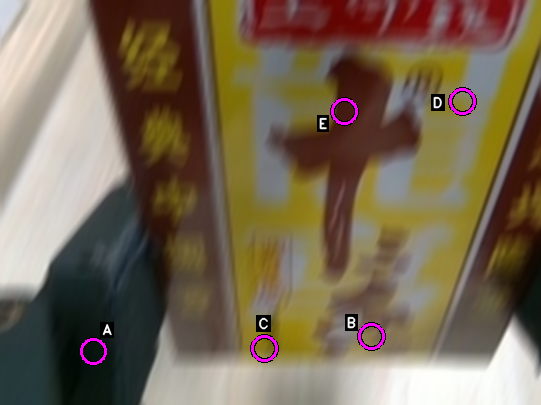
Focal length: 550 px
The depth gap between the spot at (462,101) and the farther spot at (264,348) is 0.036 m.
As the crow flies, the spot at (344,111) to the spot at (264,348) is 0.051 m.
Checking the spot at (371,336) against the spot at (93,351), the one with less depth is the spot at (93,351).
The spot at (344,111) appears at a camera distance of 0.063 m.
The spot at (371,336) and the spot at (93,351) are 0.046 m apart.
